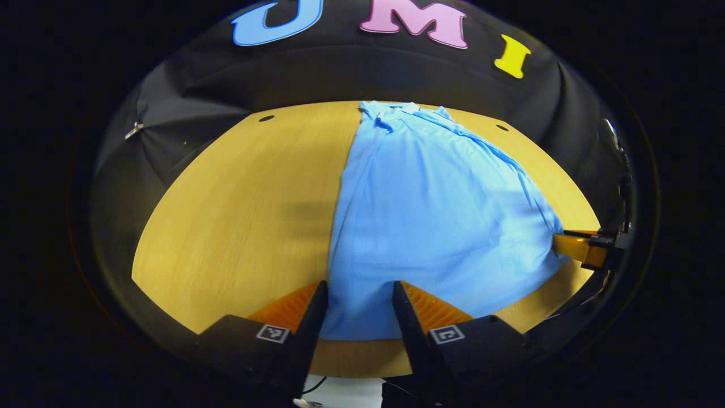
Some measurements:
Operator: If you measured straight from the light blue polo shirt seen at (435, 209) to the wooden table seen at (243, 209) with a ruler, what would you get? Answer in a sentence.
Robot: The straight-line distance between the light blue polo shirt seen at (435, 209) and the wooden table seen at (243, 209) is 24.8 centimeters.
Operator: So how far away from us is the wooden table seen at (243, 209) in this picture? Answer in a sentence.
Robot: The z-distance from the camera to the wooden table seen at (243, 209) is 20.8 centimeters.
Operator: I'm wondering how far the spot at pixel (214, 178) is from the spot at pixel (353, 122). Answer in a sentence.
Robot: A string stretched from the spot at pixel (353, 122) to the spot at pixel (214, 178) would measure 33.3 centimeters.
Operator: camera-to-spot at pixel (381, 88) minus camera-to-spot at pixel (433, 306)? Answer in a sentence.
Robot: The spot at pixel (381, 88) is farther from the camera than the spot at pixel (433, 306) by 39.2 centimeters.
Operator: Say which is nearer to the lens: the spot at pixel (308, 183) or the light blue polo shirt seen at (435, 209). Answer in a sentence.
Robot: For the spot at pixel (308, 183) versus the light blue polo shirt seen at (435, 209), closer to the camera is the light blue polo shirt seen at (435, 209).
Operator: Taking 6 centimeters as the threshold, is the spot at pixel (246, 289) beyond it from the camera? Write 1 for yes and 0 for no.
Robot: 1
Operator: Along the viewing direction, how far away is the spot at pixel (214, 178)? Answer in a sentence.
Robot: The distance from the camera to the spot at pixel (214, 178) is 26.0 centimeters.
